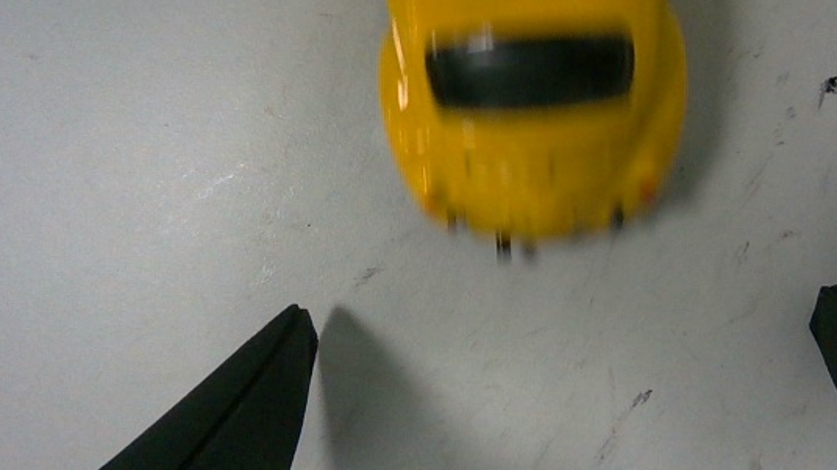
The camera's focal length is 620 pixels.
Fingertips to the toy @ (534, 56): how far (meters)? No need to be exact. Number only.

0.04

